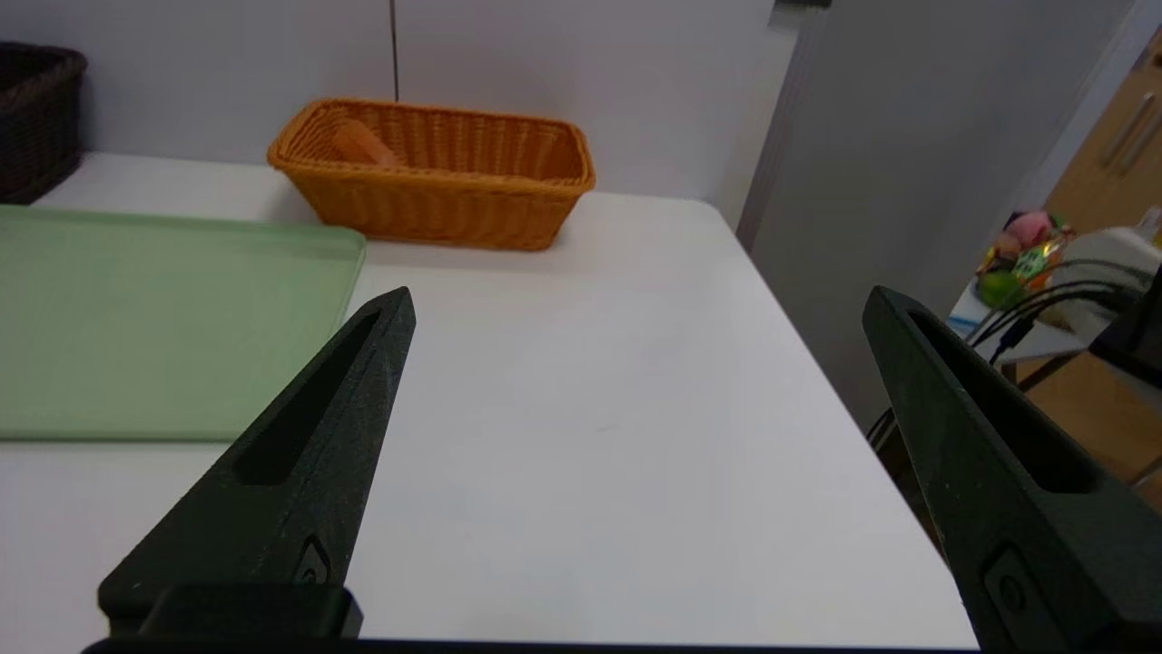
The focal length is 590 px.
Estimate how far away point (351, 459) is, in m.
0.087
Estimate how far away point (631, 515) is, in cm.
35.8
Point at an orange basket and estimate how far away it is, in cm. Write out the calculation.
Location: (437, 213)
Edges: (266, 157), (586, 193)
Size in the image = sqrt((586 - 266)**2 + (193 - 157)**2) = 322 px
Real size ~ 27.1 cm
Distance = focal length * real size / size in the image = 590 * 27.1 / 322 = 49.7 cm
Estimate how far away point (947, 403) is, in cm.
8.8
